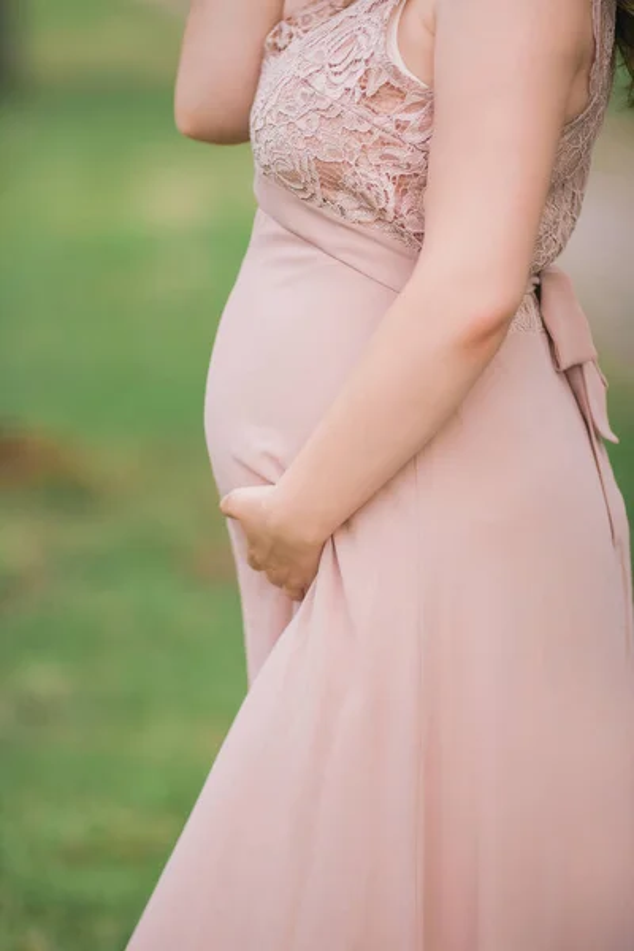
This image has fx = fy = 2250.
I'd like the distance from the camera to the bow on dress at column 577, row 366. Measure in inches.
73.8 in.

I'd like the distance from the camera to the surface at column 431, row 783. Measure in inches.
69.1 in.

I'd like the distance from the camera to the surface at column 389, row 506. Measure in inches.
69.8 in.

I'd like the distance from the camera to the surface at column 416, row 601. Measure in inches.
69.0 in.

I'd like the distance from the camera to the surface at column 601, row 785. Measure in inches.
69.4 in.

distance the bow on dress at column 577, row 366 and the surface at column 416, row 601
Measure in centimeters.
About 26.5 cm.

